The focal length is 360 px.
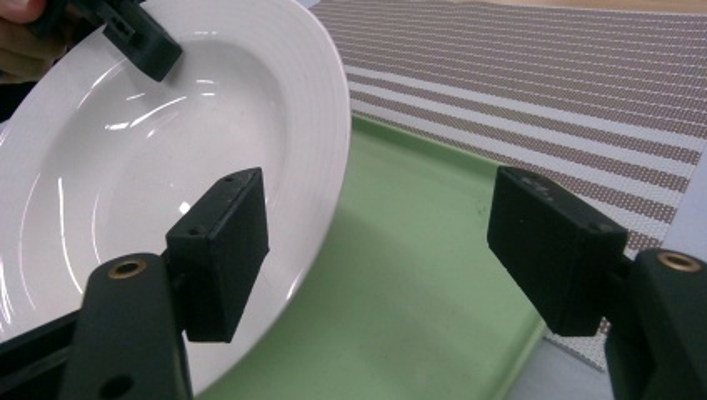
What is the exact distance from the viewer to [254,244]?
0.095 metres

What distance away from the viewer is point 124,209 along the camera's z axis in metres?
0.190

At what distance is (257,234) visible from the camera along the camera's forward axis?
97 mm

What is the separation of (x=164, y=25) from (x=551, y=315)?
22.7 cm

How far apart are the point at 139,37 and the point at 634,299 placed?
228mm

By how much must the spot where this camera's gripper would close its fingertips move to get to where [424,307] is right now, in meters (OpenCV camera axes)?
(0.023, 0.042, 0.050)

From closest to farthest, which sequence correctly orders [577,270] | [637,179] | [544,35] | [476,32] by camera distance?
[577,270] → [637,179] → [544,35] → [476,32]

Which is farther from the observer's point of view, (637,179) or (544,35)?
(544,35)

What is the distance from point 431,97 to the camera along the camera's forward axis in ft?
0.924

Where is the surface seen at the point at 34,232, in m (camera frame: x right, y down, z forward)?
(-0.163, 0.017, 0.184)

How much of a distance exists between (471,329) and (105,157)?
209 millimetres

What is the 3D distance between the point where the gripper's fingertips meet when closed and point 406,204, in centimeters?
9.7

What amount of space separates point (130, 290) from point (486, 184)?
181 mm

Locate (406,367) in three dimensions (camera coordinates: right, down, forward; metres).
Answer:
(0.022, 0.068, 0.146)

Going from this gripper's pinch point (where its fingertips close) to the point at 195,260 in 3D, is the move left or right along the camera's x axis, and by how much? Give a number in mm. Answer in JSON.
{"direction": "left", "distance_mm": 40}

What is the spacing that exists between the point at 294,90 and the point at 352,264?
90mm

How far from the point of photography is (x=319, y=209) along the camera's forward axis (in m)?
0.132

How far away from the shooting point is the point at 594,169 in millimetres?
198

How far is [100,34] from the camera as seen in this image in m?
0.207

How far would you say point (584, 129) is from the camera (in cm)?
22.0

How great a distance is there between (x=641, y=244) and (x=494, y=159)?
85mm

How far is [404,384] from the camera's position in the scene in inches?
5.58

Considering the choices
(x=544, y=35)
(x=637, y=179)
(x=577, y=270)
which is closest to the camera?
(x=577, y=270)

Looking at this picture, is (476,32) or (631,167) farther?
(476,32)

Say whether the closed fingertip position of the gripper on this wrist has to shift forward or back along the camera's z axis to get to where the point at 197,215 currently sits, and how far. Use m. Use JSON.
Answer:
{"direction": "back", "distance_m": 0.034}

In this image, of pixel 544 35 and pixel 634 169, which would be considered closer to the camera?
pixel 634 169

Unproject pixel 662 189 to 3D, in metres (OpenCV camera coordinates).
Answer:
(0.154, -0.005, 0.179)
